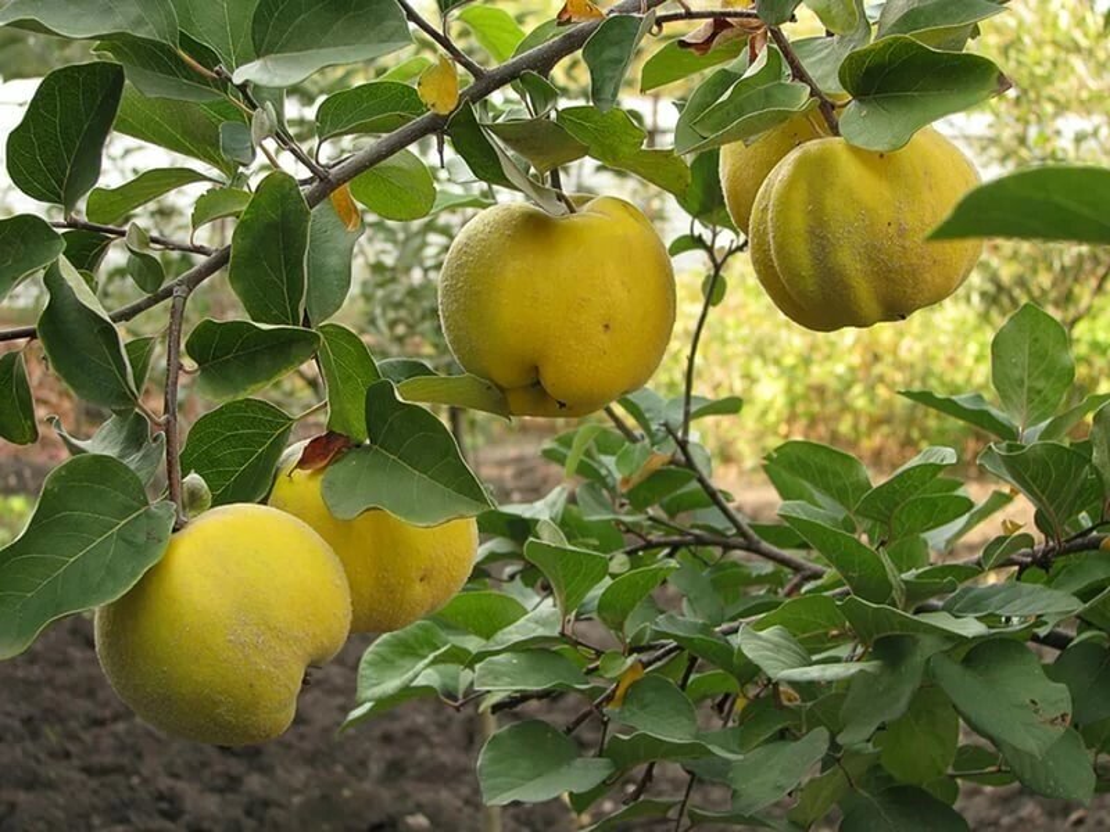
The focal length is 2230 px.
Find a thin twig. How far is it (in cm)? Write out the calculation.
Position in the image: (174, 402)
Edges: (174, 524), (176, 286)
Span in the image = sqrt((176 - 174)^2 + (524 - 286)^2) = 238 px
Physical span ≈ 8.4 cm
Depth = focal length * physical span / span in the image = 2230 * 8.4 / 238 = 78.7 cm
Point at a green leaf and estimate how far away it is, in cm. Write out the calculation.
Position in the image: (909, 89)
Edges: (845, 108), (998, 68)
Span in the image = sqrt((998 - 845)^2 + (108 - 68)^2) = 158 px
Physical span ≈ 5.9 cm
Depth = focal length * physical span / span in the image = 2230 * 5.9 / 158 = 83.3 cm
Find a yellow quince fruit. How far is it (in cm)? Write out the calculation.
Position in the image: (226, 627)
Edges: (132, 707), (323, 541)
Span in the image = sqrt((323 - 132)^2 + (707 - 541)^2) = 253 px
Physical span ≈ 8.9 cm
Depth = focal length * physical span / span in the image = 2230 * 8.9 / 253 = 78.4 cm
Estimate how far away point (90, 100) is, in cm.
83.6
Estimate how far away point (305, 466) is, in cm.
87.0
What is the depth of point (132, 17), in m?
0.83
